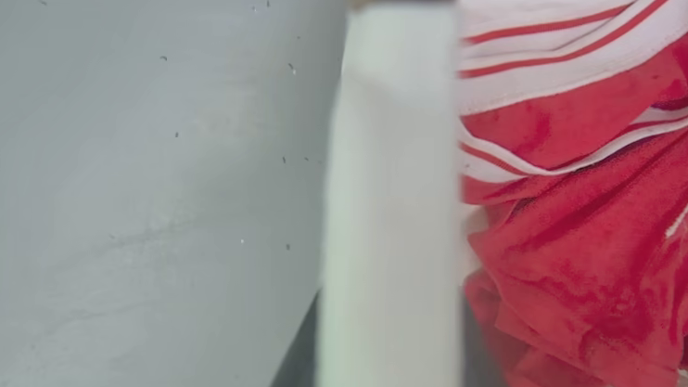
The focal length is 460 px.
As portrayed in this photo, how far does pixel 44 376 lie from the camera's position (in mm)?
237

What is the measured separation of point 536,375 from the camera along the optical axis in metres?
0.195

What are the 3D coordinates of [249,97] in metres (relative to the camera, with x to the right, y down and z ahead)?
(-0.043, -0.044, 0.221)

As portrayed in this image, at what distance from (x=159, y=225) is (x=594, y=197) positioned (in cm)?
20.4

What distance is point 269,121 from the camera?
8.70 inches

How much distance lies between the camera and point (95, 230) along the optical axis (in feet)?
0.753

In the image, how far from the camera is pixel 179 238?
232 mm

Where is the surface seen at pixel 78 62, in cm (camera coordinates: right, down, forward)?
(-11.7, -5.8, 21.8)

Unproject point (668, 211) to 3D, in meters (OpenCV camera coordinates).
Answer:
(0.139, 0.007, 0.178)

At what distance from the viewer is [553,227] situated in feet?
0.637

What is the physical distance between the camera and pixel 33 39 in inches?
8.47

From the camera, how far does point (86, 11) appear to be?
214 mm

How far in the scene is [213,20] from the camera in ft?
0.710

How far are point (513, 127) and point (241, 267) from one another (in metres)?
0.146

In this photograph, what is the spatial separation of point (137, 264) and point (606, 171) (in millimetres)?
224

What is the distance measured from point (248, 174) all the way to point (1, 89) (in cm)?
11.2

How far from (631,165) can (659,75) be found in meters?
0.041

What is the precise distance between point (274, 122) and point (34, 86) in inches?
4.16
